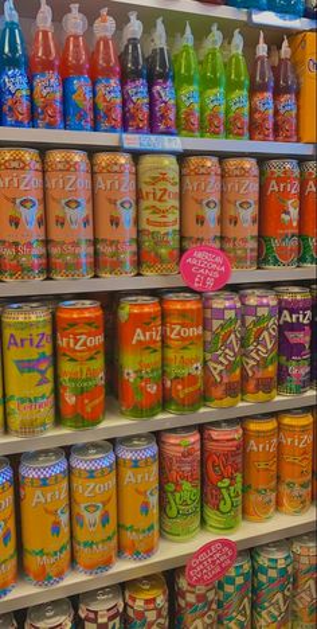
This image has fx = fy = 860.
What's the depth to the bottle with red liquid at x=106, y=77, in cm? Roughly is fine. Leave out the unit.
132

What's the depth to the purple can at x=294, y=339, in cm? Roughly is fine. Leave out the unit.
146

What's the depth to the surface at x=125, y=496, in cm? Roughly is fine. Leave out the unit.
137

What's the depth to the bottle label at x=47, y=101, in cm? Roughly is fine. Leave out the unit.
129

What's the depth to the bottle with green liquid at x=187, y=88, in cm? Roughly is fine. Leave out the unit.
136

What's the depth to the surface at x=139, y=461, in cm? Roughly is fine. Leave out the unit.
135

